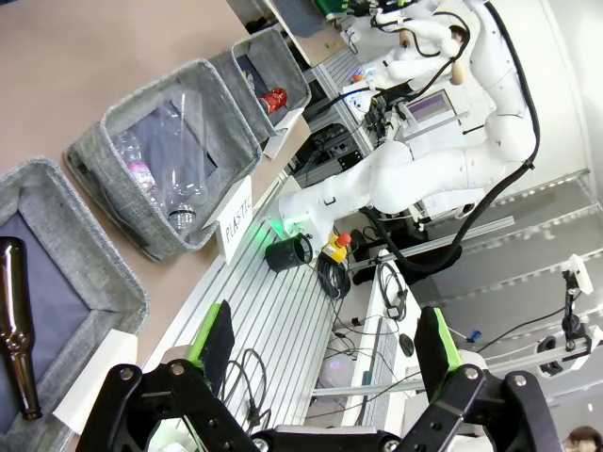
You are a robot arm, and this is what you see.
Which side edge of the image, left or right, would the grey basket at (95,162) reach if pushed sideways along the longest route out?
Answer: Right
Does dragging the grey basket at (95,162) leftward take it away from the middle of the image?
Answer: Yes
